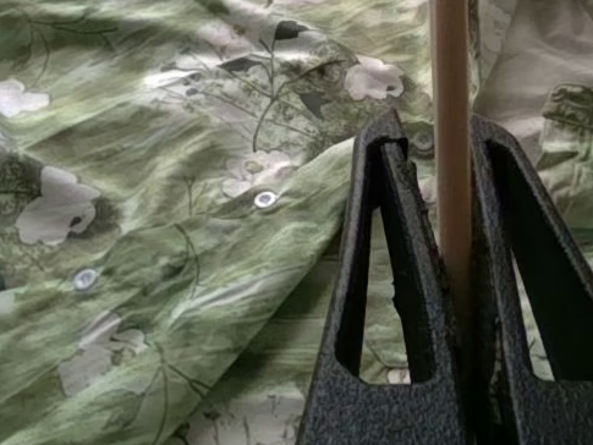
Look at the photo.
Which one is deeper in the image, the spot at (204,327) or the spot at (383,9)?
the spot at (383,9)
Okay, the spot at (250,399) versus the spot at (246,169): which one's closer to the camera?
the spot at (250,399)
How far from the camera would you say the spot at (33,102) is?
51.7 centimeters
